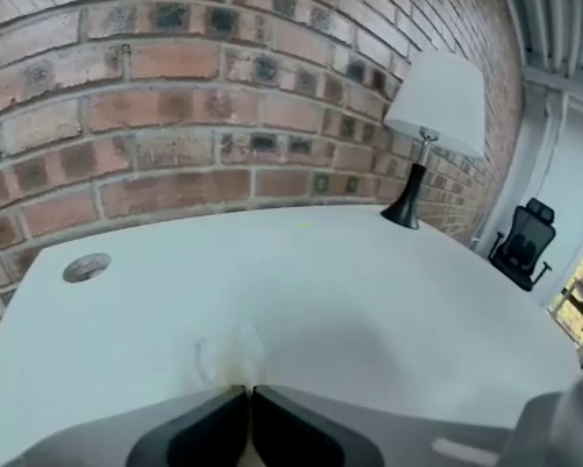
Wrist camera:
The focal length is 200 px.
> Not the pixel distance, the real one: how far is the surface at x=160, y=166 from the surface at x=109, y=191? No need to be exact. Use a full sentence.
In the real scene, the surface at x=160, y=166 and the surface at x=109, y=191 are separated by 8 centimetres, point to point.
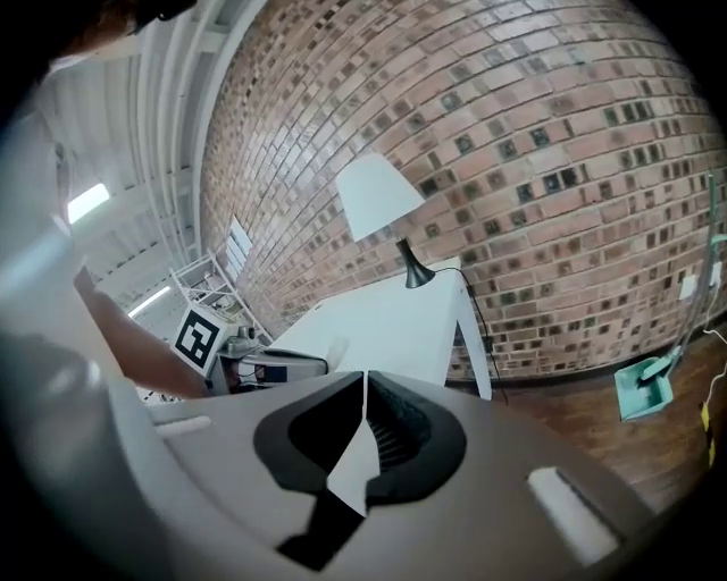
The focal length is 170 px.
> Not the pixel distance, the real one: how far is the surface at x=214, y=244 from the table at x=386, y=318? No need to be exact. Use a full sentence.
In the real scene, the surface at x=214, y=244 and the table at x=386, y=318 are separated by 253 centimetres, point to point.
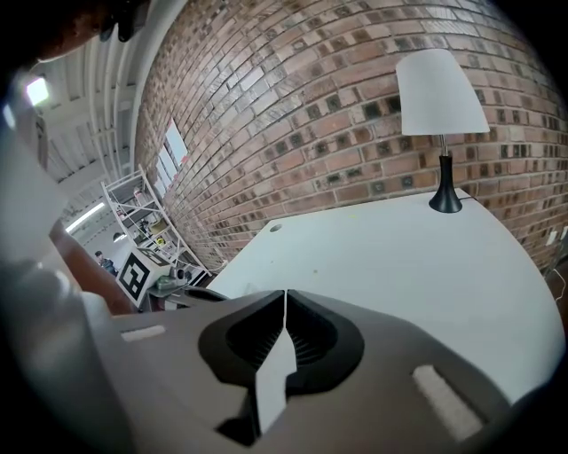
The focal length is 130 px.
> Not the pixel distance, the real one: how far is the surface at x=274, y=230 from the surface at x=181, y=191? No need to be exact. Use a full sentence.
In the real scene, the surface at x=274, y=230 and the surface at x=181, y=191 are separated by 106 centimetres, point to point.
